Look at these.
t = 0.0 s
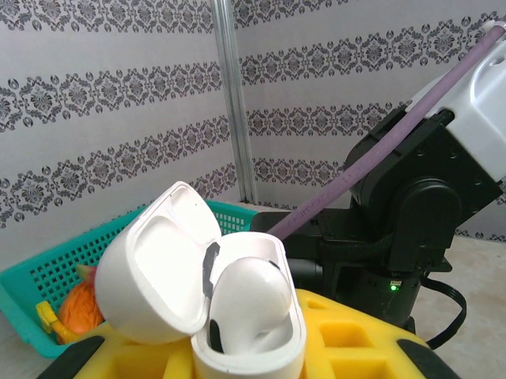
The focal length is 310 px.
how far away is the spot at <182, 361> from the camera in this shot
5.7 cm.
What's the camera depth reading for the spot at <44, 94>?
48.7 cm from the camera.
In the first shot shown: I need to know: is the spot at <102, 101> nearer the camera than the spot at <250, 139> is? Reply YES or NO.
YES
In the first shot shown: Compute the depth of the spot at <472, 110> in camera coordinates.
It's roughly 15.5 cm from the lens.
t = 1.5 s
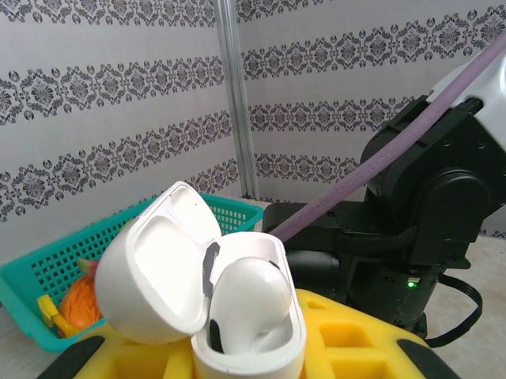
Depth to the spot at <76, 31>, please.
It's 51.0 cm away.
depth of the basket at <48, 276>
Roughly 49.6 cm from the viewpoint.
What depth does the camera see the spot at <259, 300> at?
Looks like 6.3 cm.
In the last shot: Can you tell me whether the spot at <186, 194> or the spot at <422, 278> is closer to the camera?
the spot at <186, 194>
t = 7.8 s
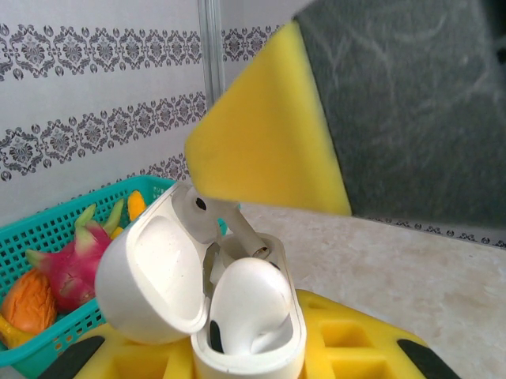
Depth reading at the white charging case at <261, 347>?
Depth: 6.4 cm.
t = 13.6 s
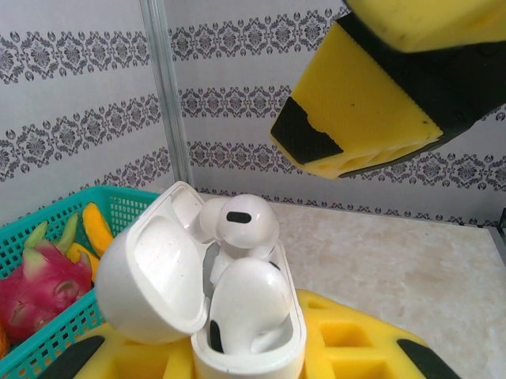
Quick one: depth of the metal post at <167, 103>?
Its depth is about 76.5 cm.
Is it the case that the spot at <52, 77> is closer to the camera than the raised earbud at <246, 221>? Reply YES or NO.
NO
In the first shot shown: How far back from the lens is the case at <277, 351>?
Estimated at 5.5 cm.
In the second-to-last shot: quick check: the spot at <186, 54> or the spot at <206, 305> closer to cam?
It looks like the spot at <206, 305> is nearer.
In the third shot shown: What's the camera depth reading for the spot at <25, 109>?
The depth is 45.1 cm.
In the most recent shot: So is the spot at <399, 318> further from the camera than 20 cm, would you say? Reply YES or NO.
YES
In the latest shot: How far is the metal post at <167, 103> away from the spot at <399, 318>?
~66.1 cm
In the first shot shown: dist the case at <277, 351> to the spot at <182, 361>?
Straight line: 1.8 cm.
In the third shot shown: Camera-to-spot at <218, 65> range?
The spot at <218, 65> sits about 75.4 cm away.
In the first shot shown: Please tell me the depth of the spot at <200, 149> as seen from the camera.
Its depth is about 77.6 cm.
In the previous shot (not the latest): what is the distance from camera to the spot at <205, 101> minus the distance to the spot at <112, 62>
It's 23.8 cm deeper.
